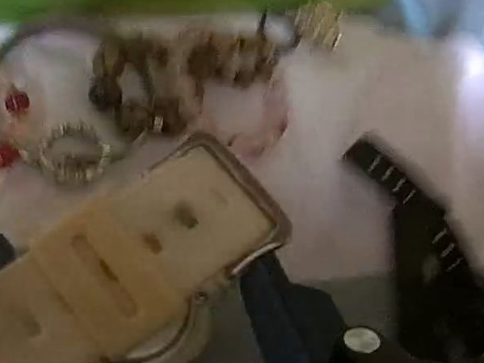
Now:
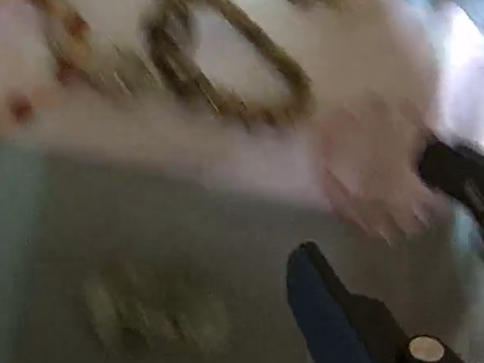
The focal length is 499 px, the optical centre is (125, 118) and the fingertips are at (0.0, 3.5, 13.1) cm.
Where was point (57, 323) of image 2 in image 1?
out of view
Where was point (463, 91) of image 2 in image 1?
[479, 125]
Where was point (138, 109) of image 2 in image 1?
[89, 190]
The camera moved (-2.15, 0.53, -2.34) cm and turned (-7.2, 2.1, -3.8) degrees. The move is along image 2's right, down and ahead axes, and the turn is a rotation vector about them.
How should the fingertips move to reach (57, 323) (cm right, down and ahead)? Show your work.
Match in image 1: out of view, so can't triangulate
Depth by eye ≈ 13.7 cm
Right of the camera ≈ -2.0 cm
Down from the camera ≈ 6.1 cm
From the fingertips = (right, down, depth) - fingertips = (-2.0, 6.1, 13.7) - (0.0, 3.5, 13.1) = (-2.0, 2.6, 0.6) cm
If I closed now, would that point be between the fingertips? no
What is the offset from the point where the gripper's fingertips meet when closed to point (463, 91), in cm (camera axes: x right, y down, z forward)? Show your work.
Match in image 1: (479, 125)
Lens distortion: too large to triangulate
Depth by eye ≈ 24.1 cm
Right of the camera ≈ 19.6 cm
Down from the camera ≈ -1.5 cm
From the fingertips = (right, down, depth) - fingertips = (19.6, -1.5, 24.1) - (0.0, 3.5, 13.1) = (19.6, -5.0, 11.0) cm
If I closed now, would that point be between the fingertips? no
